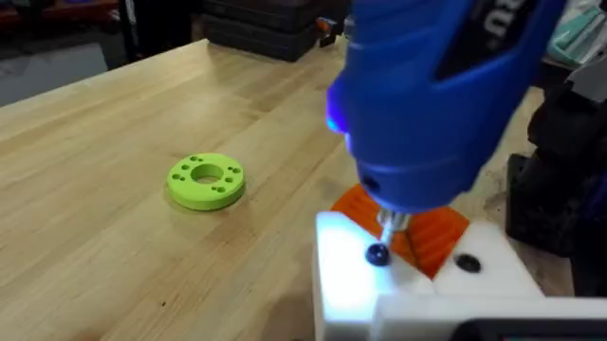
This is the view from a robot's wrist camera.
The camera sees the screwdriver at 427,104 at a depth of 9.5 centimeters.
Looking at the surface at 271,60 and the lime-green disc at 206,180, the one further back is the surface at 271,60.
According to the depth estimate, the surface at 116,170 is 42.9 centimeters from the camera.
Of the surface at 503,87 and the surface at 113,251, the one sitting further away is the surface at 113,251.
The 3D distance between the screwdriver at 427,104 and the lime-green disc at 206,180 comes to 36.9 centimeters.
